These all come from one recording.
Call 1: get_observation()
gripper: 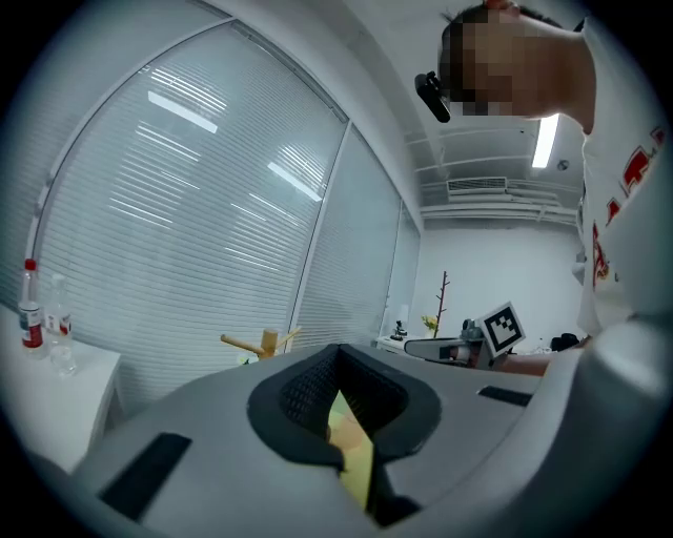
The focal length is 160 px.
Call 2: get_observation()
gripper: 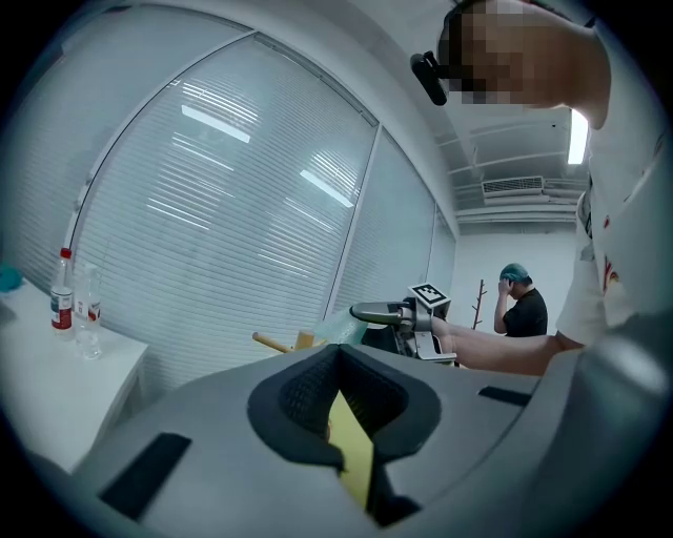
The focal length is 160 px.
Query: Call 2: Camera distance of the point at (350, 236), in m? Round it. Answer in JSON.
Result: {"answer_m": 0.8}
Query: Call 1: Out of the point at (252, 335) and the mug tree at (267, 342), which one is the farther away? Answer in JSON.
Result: {"answer": "point at (252, 335)"}
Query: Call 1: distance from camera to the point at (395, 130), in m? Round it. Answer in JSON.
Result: {"answer_m": 1.6}
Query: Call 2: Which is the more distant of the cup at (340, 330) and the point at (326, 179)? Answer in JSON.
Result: {"answer": "point at (326, 179)"}
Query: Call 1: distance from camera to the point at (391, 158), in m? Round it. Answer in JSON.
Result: {"answer_m": 1.5}
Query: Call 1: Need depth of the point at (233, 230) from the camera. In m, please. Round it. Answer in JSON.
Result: {"answer_m": 0.5}
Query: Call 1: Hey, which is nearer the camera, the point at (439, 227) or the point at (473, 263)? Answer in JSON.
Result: {"answer": "point at (473, 263)"}
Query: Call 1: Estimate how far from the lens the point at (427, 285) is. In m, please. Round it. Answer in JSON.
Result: {"answer_m": 2.4}
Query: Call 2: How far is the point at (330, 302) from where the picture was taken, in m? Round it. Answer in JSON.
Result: {"answer_m": 0.7}
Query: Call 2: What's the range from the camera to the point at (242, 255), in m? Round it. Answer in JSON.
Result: {"answer_m": 0.5}
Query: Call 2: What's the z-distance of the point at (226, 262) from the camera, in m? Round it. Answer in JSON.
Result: {"answer_m": 0.5}
